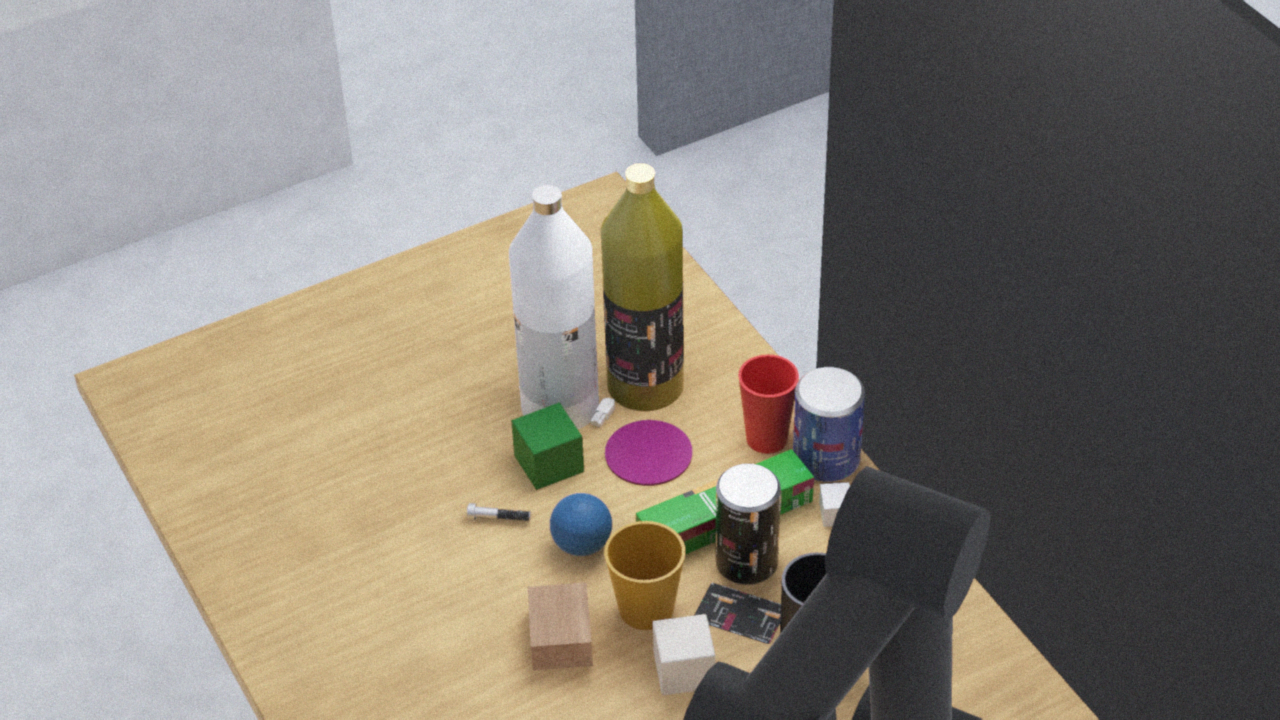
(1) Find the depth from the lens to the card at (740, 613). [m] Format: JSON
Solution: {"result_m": 2.34}
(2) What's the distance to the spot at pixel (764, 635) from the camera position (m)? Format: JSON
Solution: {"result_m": 2.32}
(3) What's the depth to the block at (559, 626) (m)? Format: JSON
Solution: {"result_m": 2.29}
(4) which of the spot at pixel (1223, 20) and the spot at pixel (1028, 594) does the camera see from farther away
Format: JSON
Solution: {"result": "spot at pixel (1028, 594)"}
